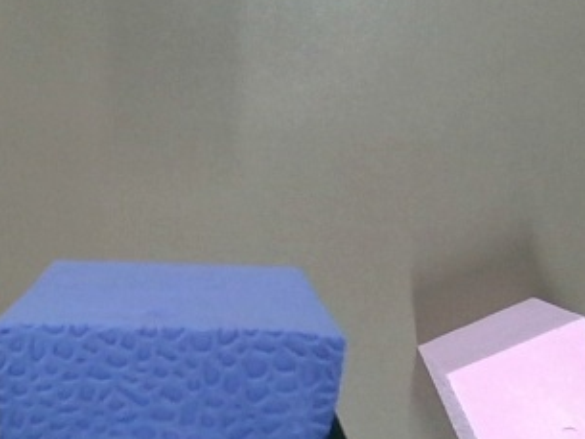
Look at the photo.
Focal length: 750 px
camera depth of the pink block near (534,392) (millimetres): 322
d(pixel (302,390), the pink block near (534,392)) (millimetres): 218
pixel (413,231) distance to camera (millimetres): 378
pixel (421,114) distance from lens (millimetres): 376
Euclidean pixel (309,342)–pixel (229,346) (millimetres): 14
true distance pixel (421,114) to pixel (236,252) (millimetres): 115
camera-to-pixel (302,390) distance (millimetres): 131
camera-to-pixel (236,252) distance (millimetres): 374
